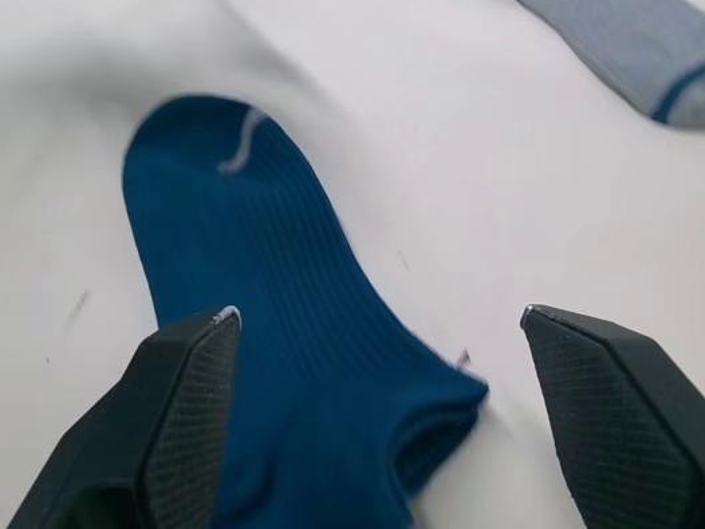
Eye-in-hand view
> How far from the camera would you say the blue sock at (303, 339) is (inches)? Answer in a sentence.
The blue sock at (303, 339) is at a depth of 7.2 in.
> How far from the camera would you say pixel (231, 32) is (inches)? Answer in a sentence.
Pixel (231, 32) is at a depth of 13.8 in.
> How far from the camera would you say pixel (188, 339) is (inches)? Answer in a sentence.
Pixel (188, 339) is at a depth of 3.1 in.
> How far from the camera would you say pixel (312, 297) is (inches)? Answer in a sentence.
Pixel (312, 297) is at a depth of 7.6 in.
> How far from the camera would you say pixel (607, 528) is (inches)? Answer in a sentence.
Pixel (607, 528) is at a depth of 2.9 in.
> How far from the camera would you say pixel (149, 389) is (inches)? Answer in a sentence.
Pixel (149, 389) is at a depth of 2.7 in.
